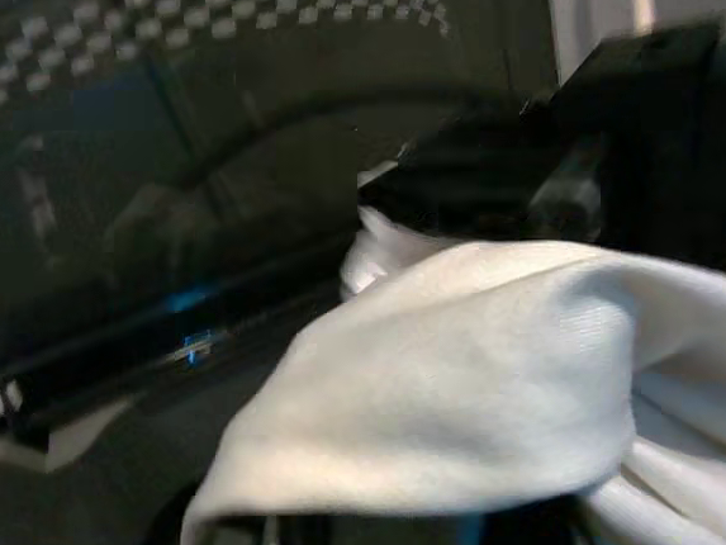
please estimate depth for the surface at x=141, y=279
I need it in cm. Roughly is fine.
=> Around 31 cm.
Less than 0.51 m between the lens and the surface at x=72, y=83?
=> Yes.
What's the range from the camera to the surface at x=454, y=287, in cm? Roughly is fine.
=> Maybe 7 cm.
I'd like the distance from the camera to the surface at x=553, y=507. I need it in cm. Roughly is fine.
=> About 6 cm.
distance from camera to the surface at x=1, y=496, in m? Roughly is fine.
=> It's roughly 0.28 m from the lens.
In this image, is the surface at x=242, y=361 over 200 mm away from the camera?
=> Yes.
